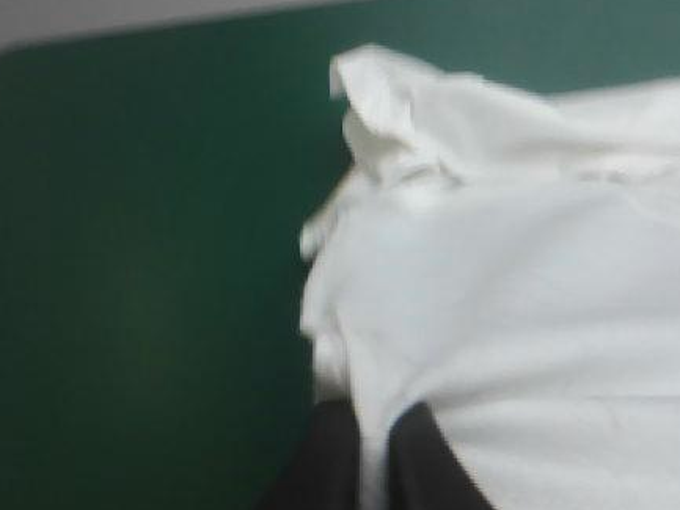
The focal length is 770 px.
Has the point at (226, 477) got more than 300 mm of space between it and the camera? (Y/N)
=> Y
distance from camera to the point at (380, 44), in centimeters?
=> 62.3
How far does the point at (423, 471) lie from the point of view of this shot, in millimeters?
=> 93
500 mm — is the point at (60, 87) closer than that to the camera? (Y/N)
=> N
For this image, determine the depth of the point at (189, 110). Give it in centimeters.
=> 62.2
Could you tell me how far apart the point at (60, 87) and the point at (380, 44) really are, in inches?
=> 10.6
